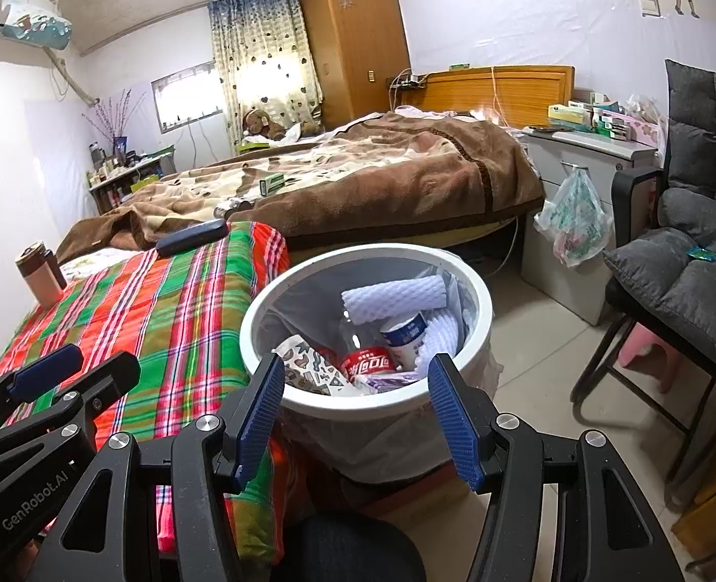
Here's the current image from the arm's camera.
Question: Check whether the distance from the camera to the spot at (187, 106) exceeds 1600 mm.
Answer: Yes

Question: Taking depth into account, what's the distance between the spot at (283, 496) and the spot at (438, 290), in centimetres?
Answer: Approx. 24.5 cm

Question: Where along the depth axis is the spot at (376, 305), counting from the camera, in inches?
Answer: Approx. 13.0 in

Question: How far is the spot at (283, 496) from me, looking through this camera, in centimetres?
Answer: Approx. 21.0 cm

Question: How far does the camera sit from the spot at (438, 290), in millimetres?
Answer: Approx. 322 mm

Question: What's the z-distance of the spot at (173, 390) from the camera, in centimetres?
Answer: Approx. 23.3 cm

